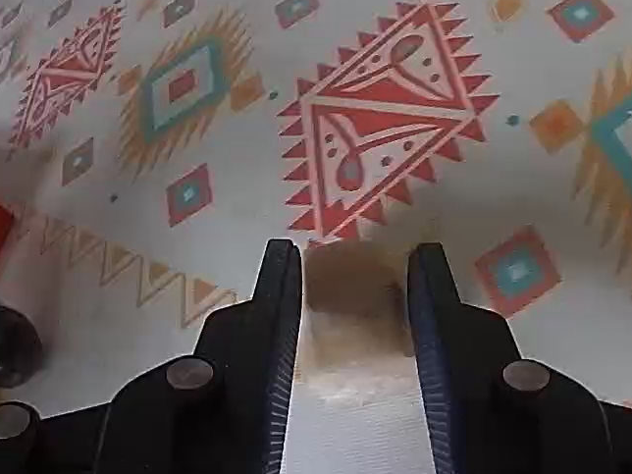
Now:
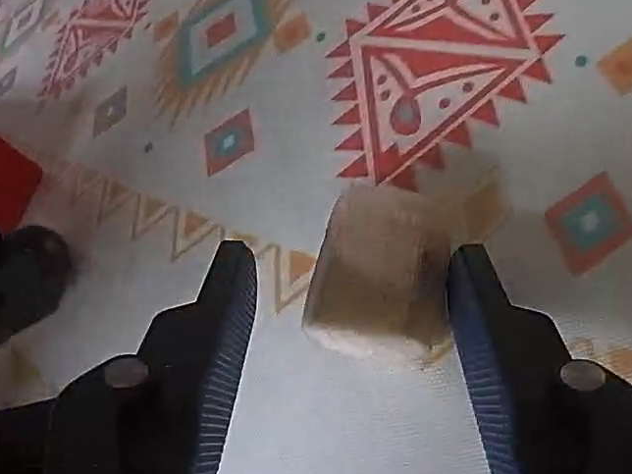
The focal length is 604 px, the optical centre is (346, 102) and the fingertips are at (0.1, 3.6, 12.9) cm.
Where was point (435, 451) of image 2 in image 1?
out of view
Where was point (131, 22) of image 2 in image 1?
[97, 73]
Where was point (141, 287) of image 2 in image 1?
[111, 331]
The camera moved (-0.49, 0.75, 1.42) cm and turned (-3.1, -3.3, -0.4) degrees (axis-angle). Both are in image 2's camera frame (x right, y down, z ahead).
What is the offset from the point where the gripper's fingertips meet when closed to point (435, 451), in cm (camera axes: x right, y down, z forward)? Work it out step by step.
Same point in image 1: out of view, so can't triangulate
Depth by eye ≈ 11.1 cm
Right of the camera ≈ 1.9 cm
Down from the camera ≈ 7.4 cm
Offset = (right, down, depth) - fingertips = (1.9, 7.4, 11.1) - (0.1, 3.6, 12.9) = (1.8, 3.8, -1.8) cm
Is that point where the fingertips would close? no
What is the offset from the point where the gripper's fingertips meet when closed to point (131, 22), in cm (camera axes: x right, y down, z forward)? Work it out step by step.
Same point in image 1: (97, 73)
Lens distortion: too large to triangulate
Depth by eye ≈ 26.9 cm
Right of the camera ≈ -10.1 cm
Down from the camera ≈ -3.8 cm
Offset = (right, down, depth) - fingertips = (-10.1, -3.8, 26.9) - (0.1, 3.6, 12.9) = (-10.2, -7.4, 14.0) cm
Is that point where the fingertips would close? no
